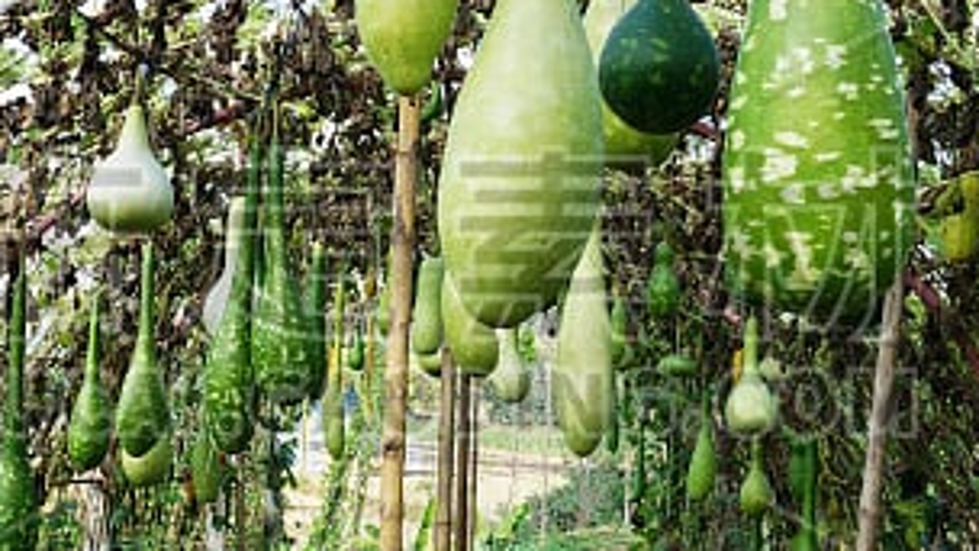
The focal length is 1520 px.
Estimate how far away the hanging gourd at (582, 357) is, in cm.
214.6
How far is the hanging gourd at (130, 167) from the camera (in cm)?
416.0
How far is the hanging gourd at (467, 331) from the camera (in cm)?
329.6
